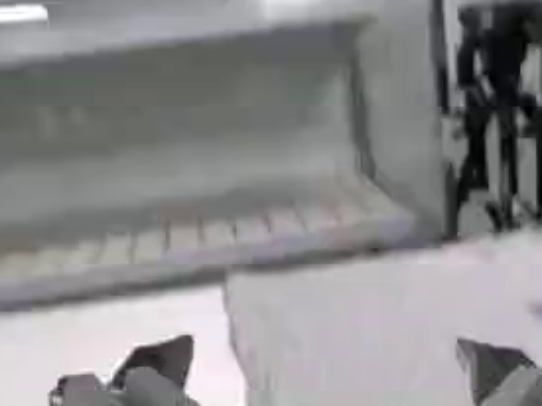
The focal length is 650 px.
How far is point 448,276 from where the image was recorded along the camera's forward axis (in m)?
0.58

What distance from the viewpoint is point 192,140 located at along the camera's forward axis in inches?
55.12

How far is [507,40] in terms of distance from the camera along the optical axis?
1.20 meters

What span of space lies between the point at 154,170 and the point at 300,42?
1.354 feet

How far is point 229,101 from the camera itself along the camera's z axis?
139.2cm

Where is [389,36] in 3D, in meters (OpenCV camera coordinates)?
(0.203, -0.285, 1.105)

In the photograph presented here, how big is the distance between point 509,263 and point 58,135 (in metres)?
1.03

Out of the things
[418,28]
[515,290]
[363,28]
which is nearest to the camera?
[515,290]

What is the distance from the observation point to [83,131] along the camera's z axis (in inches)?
53.75

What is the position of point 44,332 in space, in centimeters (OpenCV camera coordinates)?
(-20.0, 11.4, 58.1)

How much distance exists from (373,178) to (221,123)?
0.38m

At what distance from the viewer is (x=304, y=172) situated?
1251mm

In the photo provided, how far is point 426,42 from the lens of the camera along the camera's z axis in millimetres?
945

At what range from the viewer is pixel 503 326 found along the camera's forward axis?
0.49 meters

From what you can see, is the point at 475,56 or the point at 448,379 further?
the point at 475,56

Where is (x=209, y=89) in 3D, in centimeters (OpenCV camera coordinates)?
(-12.9, -24.1, 138.1)

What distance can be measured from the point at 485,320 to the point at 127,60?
103.9 centimetres

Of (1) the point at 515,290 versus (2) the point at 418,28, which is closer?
(1) the point at 515,290

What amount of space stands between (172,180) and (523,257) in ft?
2.76

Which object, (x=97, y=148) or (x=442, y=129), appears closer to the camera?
(x=442, y=129)

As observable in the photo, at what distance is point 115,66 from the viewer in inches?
53.01

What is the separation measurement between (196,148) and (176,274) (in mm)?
723

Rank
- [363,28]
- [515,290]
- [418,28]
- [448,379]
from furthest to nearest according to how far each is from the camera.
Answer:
[363,28]
[418,28]
[515,290]
[448,379]
